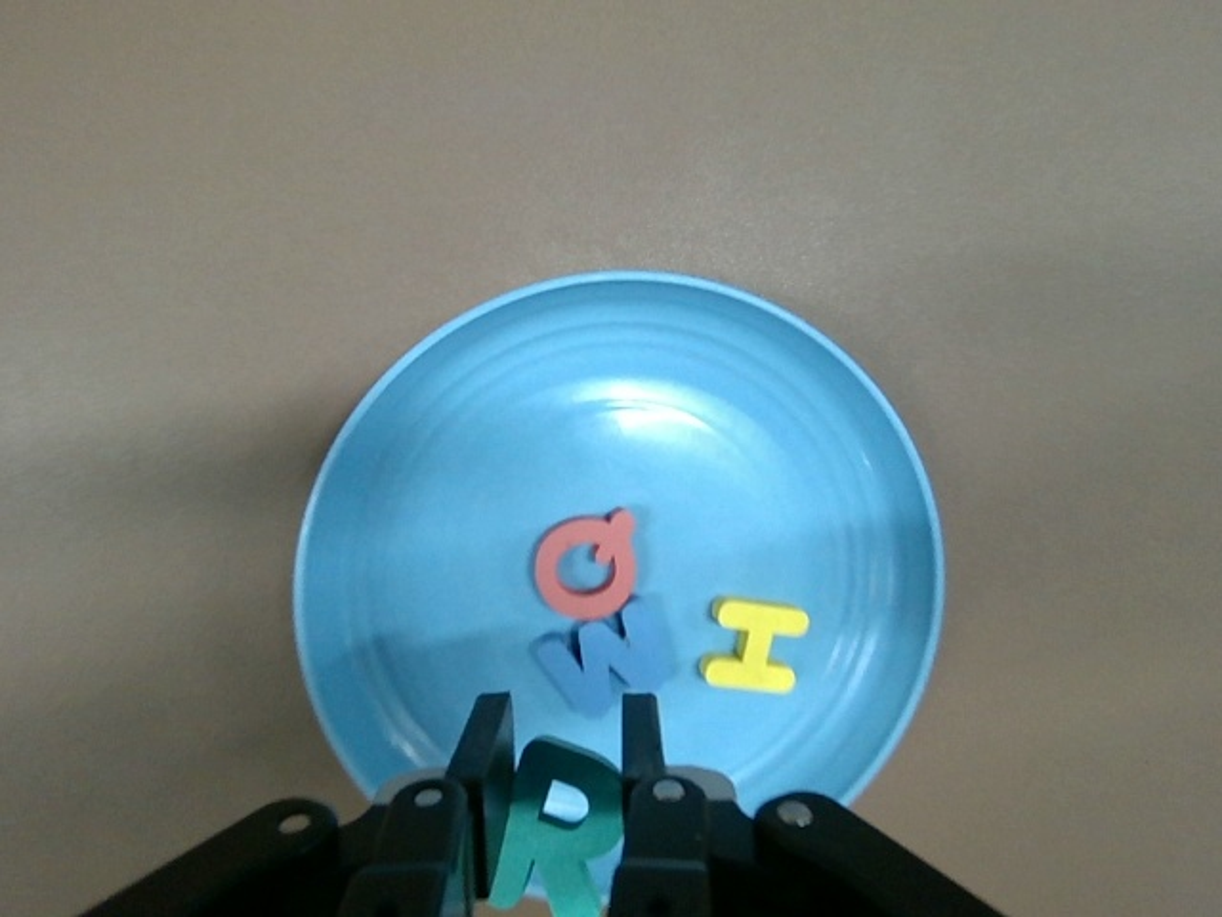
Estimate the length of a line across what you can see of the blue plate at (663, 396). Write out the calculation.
Real size ≈ 19.1 cm
Edge pixels: (304, 525), (939, 551)
Apparent size = √((939 - 304)² + (551 - 525)²) = 636 px
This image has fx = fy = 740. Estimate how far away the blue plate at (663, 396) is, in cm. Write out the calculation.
Distance from the camera = focal length × real size / apparent size = 740 × 19.1 / 636 = 22.2 cm
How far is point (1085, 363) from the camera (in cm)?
25.6
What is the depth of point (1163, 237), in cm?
25.3
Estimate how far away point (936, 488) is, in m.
0.255
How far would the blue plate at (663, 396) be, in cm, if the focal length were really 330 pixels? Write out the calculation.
Distance from the camera = focal length × real size / apparent size = 330 × 19.1 / 636 = 9.9 cm
